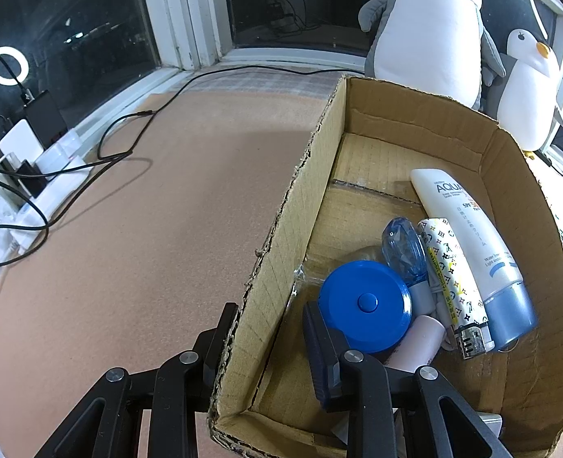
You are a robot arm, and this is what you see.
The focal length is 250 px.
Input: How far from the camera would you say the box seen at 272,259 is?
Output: 90 millimetres.
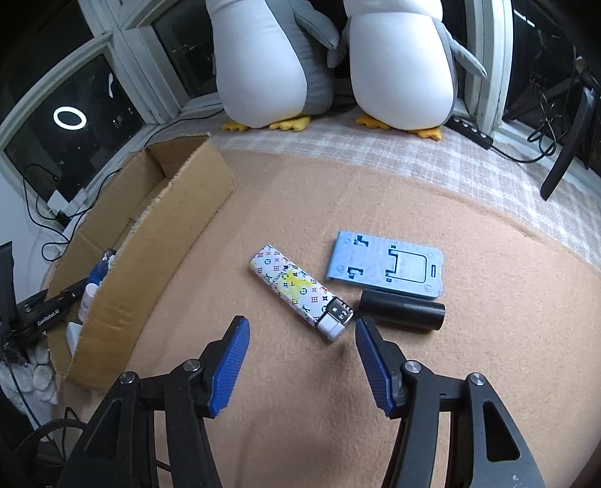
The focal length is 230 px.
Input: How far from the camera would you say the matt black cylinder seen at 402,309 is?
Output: 121 millimetres.
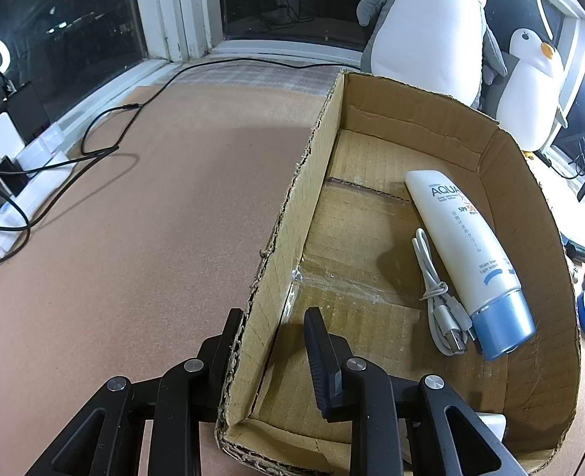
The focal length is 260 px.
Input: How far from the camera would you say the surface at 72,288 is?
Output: 132 millimetres.
